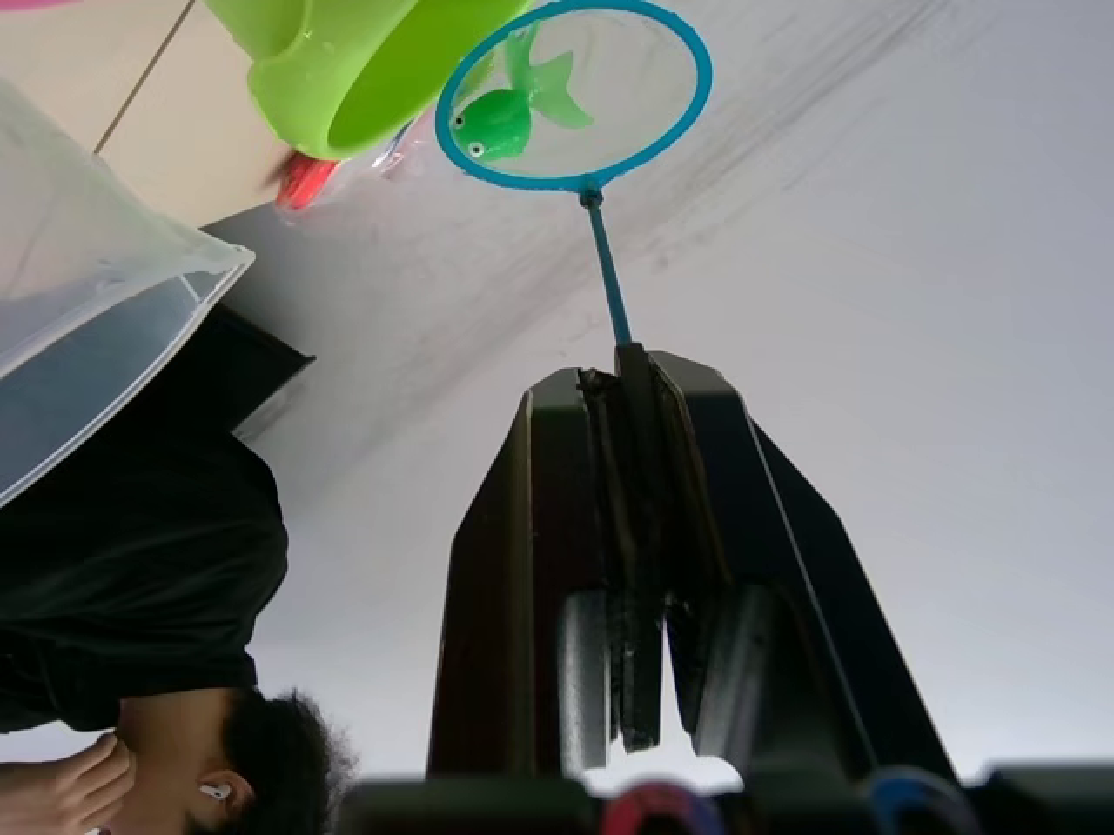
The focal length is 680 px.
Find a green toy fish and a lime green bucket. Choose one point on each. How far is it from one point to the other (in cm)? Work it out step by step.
Green toy fish: at (493, 129), depth ≈ 16.9 cm
Lime green bucket: at (345, 70), depth ≈ 17.2 cm
Difference across the image ≈ 4.2 cm
Depth difference = 17.2 - 16.9 = 0.3 cm
Straight-line distance = sqrt(difference across the image^2 + depth difference^2) = sqrt(4.2^2 + 0.3^2) = 4.2 cm
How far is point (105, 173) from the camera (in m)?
0.146
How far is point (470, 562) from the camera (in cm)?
6.5
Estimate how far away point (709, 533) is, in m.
0.062
